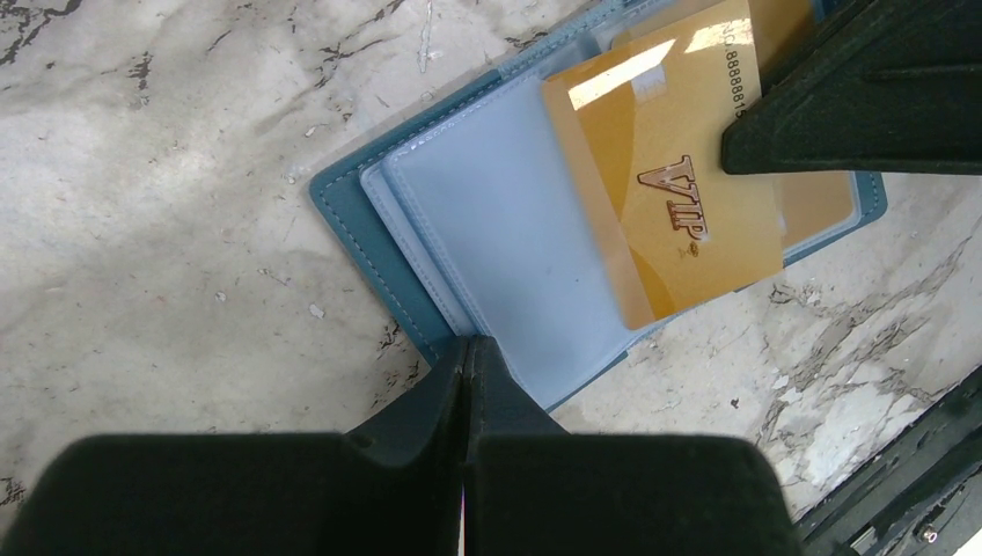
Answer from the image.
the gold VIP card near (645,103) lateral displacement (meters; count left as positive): -0.048
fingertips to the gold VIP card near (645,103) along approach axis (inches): 1.7
